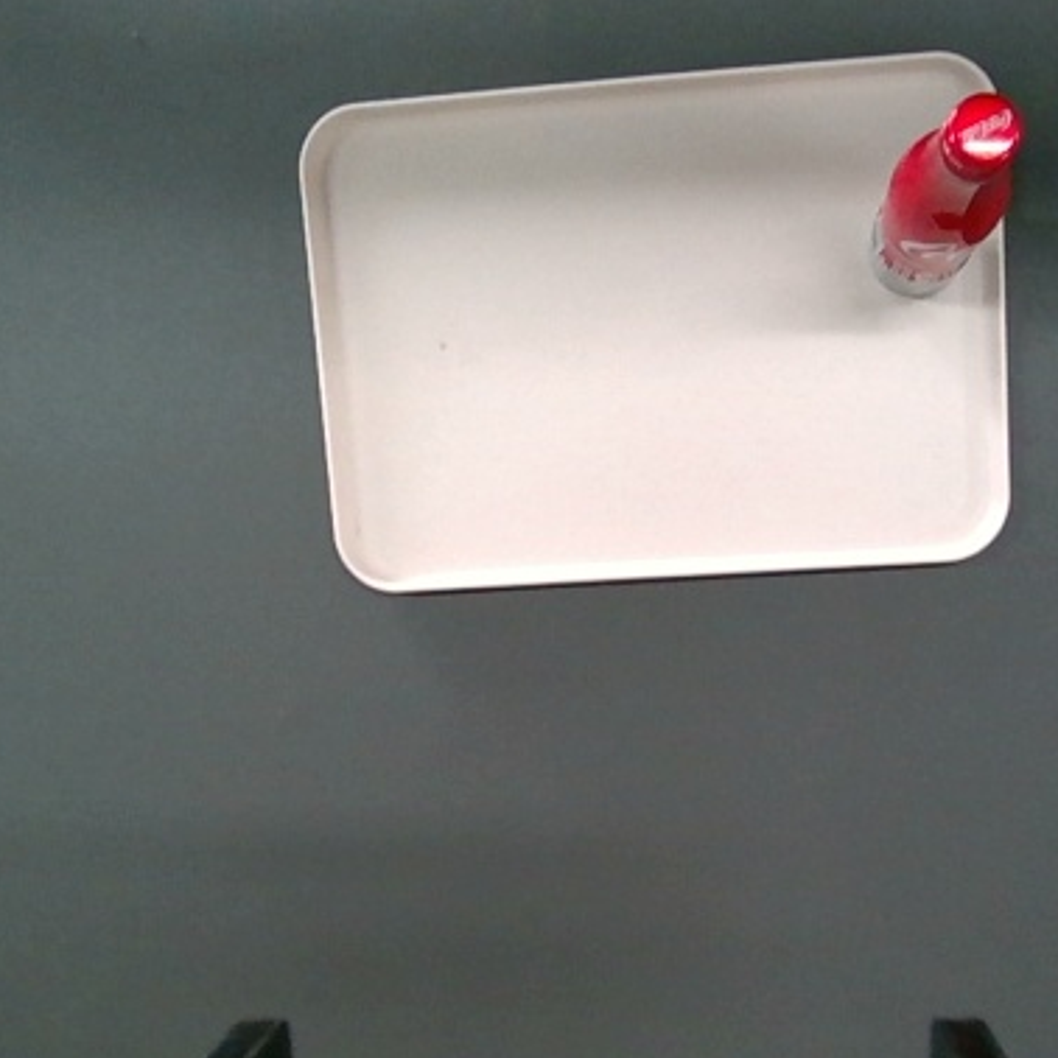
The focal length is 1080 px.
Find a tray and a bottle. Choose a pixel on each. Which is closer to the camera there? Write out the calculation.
Tray: at (619, 356), depth ≈ 59.8 cm
Bottle: at (944, 205), depth ≈ 45.6 cm
Compare the depths: 45.6 < 59.8
Answer: bottle
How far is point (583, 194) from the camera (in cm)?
58.6
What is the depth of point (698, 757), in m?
0.631
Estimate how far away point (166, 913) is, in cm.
67.0
